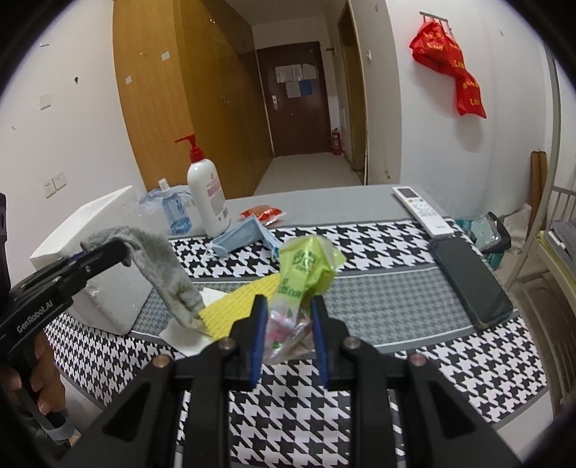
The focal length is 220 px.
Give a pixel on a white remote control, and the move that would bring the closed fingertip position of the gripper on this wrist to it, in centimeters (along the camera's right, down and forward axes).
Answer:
[421, 211], offset (24.4, -9.8, 22.1)

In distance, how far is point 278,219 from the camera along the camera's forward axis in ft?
1.412

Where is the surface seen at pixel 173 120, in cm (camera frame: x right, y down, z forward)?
(-76.9, -83.2, 115.7)

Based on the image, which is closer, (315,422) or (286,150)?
(315,422)

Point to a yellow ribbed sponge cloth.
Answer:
(234,310)

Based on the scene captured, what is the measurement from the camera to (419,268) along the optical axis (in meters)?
0.272

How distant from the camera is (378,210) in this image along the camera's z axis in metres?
0.406

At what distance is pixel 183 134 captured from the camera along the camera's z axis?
1.225 metres

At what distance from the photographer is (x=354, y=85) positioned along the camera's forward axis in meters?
2.006

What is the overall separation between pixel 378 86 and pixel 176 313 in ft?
5.596

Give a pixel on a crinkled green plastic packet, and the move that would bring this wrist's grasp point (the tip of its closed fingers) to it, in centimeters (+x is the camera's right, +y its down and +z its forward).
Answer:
(306, 270), offset (0.8, -2.4, -1.9)

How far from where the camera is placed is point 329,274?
117mm

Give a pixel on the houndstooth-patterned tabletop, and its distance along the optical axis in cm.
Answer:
(396, 252), 30.7 cm

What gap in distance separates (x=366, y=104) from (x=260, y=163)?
1.682 meters

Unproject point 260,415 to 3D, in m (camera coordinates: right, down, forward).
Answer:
(-0.026, 0.157, 0.157)

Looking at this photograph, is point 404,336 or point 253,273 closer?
point 404,336

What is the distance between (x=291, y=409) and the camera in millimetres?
160

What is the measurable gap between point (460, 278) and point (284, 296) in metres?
0.259

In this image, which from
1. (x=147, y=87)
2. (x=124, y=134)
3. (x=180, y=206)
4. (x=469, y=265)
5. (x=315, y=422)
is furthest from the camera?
(x=124, y=134)

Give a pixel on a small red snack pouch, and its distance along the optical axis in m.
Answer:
(263, 212), 0.406 m

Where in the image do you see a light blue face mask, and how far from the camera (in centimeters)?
(241, 234), 35.7 centimeters

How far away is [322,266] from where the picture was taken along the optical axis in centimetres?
11.3

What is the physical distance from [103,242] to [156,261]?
0.060m
